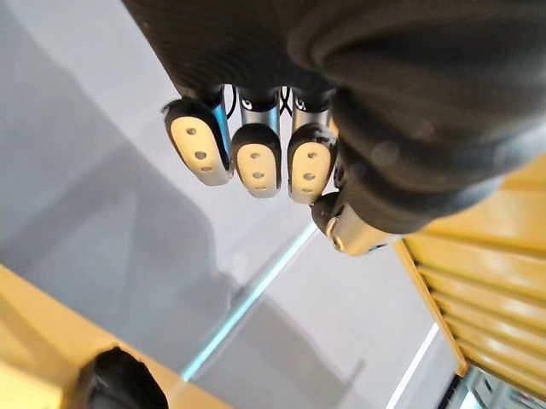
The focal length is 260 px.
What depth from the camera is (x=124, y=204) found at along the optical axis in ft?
2.203

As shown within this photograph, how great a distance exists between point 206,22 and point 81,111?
73.7cm

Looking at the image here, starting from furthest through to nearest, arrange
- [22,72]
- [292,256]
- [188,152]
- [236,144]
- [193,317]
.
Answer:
[292,256], [193,317], [22,72], [236,144], [188,152]

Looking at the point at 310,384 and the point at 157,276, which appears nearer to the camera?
the point at 157,276

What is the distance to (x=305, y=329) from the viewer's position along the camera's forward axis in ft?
3.582

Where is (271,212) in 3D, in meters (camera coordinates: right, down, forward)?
(-0.035, 0.000, 0.947)

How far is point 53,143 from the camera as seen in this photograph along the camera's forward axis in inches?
22.70

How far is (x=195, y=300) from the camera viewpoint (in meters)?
0.810

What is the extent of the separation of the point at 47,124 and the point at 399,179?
2.519 ft

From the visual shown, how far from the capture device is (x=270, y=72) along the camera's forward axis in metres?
0.063

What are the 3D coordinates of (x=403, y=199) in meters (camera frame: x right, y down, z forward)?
(0.032, -0.003, 0.068)

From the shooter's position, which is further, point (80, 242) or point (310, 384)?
point (310, 384)

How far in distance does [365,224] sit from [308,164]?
2.9cm

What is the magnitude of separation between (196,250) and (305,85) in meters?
0.794

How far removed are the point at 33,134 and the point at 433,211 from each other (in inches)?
30.51

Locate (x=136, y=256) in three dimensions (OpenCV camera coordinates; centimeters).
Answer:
(-39.3, 12.1, 70.1)

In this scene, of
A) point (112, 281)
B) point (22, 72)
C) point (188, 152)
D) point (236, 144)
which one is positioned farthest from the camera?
point (112, 281)

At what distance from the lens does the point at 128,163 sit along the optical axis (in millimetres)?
668

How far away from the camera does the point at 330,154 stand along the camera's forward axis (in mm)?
91

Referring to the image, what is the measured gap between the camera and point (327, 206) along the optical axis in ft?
0.333

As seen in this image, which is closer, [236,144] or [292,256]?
[236,144]

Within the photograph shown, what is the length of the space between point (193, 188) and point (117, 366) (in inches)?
20.70

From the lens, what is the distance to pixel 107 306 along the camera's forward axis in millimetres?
669
